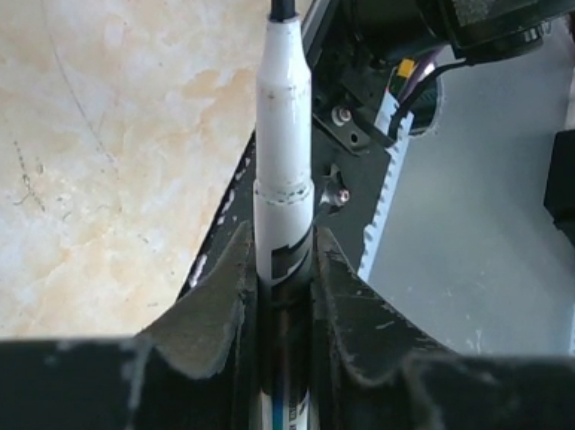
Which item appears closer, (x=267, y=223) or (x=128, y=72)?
(x=267, y=223)

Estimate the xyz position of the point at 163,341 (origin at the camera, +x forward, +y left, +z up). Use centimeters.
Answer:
(8.0, 1.7, -1.7)

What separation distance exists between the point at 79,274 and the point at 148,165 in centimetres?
6.3

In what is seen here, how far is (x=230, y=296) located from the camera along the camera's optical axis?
0.323 ft

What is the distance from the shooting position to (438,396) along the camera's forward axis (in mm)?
35

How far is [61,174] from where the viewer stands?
26.2cm

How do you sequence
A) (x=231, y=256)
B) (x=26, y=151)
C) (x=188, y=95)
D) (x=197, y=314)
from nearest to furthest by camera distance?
(x=197, y=314) → (x=231, y=256) → (x=26, y=151) → (x=188, y=95)

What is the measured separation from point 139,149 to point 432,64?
24.8 cm

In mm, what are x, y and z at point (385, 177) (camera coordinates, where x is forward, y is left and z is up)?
(423, -71, 28)

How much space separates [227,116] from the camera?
0.331 metres

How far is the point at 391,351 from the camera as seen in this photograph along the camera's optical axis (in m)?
0.075

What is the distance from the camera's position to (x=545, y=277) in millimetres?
605

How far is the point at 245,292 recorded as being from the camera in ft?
0.330

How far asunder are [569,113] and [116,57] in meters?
0.575

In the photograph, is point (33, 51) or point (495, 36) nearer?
point (33, 51)

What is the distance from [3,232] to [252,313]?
18.2 centimetres

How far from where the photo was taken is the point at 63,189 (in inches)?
10.32

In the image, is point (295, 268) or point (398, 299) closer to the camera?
point (295, 268)

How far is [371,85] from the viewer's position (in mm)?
406

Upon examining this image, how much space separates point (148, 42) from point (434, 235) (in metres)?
0.275

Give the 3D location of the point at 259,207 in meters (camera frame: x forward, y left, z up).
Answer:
(0.098, 0.005, 0.001)

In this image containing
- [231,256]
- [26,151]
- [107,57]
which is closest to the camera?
[231,256]

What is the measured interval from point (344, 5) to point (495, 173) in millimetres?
241
